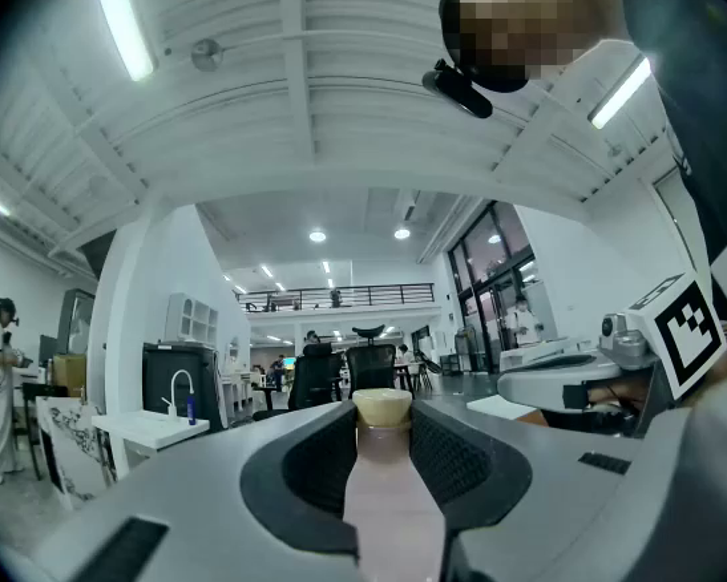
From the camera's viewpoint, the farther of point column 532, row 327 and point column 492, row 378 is point column 492, row 378.
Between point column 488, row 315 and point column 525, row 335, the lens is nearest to point column 525, row 335.
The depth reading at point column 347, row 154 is 1.59 meters.
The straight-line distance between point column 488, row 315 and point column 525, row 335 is 2.84 meters.
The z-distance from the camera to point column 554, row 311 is 2.74 meters.
